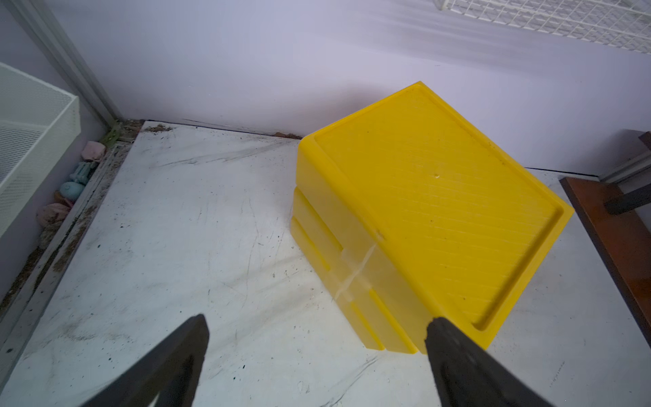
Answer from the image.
> How far back from the lens is the point at (325, 139)? Tell me briefly.
Looks like 21.6 cm.
> Please compare the point at (505, 385) and the point at (79, 167) and say which is nearer to the camera. Tell me briefly.
The point at (505, 385), it seems.
> Which of these two is further from the camera: the point at (350, 239), the point at (257, 204)? Answer in a sentence.
My answer is the point at (257, 204).
> So how far away from us is the point at (93, 244) in this picture? Tell me briefly.
Roughly 35.3 cm from the viewpoint.
> Let me check the distance from the point at (93, 244) to the point at (325, 139). Tell me briefly.
Estimated: 39.9 cm.
